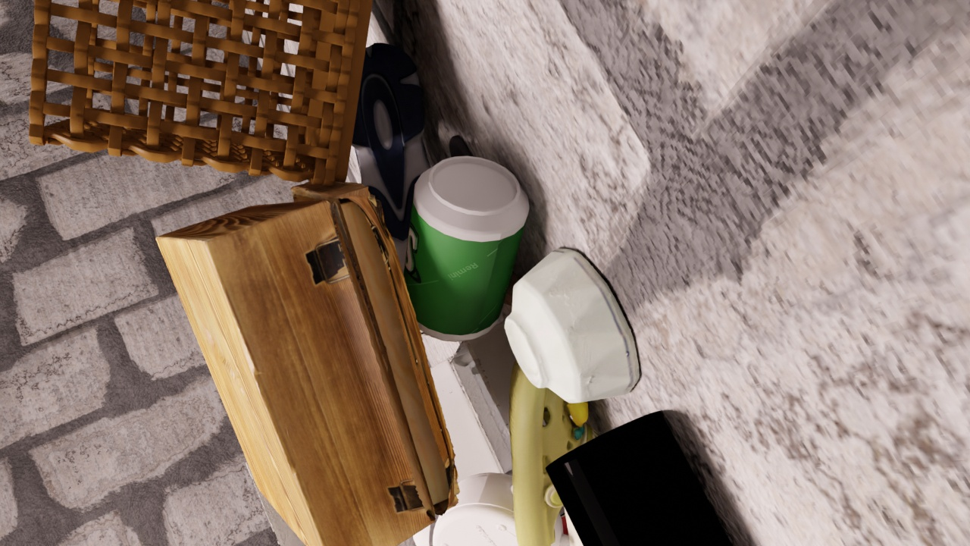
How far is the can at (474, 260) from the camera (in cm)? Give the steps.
Edge pixels: (478, 157), (451, 341)
Physical span across the view ≈ 14.9 cm
Apparent span = √((478 - 451)² + (341 - 157)²) = 186 px
Focal length ≈ 700 px
Depth = focal length · physical span / apparent span = 700 · 14.9 / 186 = 56.1 cm
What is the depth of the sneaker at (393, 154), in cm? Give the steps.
Edge pixels: (373, 44), (406, 264)
Physical span across the view ≈ 23.8 cm
Apparent span = √((406 - 373)² + (264 - 44)²) = 222 px
Depth = focal length · physical span / apparent span = 700 · 23.8 / 222 = 75.0 cm
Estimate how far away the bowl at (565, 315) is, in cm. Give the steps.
Edge pixels: (549, 253), (620, 395)
Physical span across the view ≈ 11.6 cm
Apparent span = √((620 - 549)² + (395 - 253)²) = 159 px
Depth = focal length · physical span / apparent span = 700 · 11.6 / 159 = 51.1 cm
